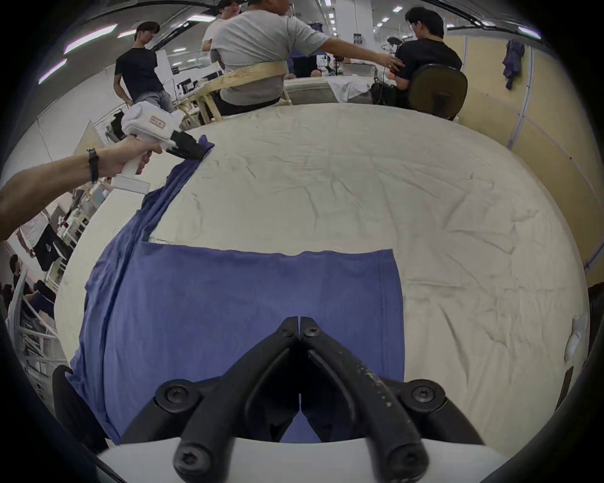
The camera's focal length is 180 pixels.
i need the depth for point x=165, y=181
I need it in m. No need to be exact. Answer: Along the camera's viewing axis, point x=165, y=181 is 0.36 meters out.
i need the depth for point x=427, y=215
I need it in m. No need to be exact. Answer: Along the camera's viewing axis, point x=427, y=215 is 0.20 meters out.
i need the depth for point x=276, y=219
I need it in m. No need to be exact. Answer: Along the camera's viewing axis, point x=276, y=219 is 0.22 meters out.
